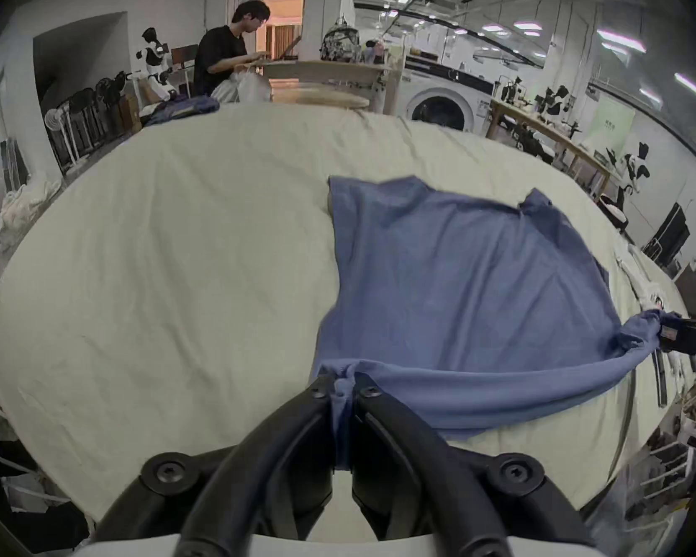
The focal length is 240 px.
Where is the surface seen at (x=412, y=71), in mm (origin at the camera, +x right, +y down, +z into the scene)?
(374, -1147, 966)

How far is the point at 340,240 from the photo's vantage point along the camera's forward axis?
0.292 metres

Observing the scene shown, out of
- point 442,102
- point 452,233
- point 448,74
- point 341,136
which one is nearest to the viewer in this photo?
point 452,233

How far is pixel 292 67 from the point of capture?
1.028 m

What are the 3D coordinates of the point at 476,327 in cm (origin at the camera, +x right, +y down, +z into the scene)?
(15.0, 5.8, 25.1)

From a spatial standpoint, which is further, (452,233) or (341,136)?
(341,136)

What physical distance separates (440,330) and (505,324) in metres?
0.102

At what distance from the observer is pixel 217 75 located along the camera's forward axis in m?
0.963

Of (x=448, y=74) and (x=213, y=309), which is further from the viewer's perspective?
(x=448, y=74)

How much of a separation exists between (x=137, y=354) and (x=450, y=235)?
16.77 inches

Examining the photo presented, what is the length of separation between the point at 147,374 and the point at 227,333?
0.095 meters

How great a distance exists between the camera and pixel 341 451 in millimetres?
89

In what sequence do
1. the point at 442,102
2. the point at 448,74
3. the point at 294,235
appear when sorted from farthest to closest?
the point at 442,102 > the point at 448,74 > the point at 294,235

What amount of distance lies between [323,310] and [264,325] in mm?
60

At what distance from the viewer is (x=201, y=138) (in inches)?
17.87

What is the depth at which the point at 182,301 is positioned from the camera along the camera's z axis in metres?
0.213

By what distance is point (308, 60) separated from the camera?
3.230 ft

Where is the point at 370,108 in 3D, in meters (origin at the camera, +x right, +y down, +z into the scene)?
(0.170, -1.188, 1.394)

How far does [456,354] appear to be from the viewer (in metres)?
0.227

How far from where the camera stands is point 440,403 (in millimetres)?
152

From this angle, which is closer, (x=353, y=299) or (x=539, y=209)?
(x=353, y=299)

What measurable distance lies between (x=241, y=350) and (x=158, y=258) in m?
0.170

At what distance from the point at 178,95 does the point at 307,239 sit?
3816 mm
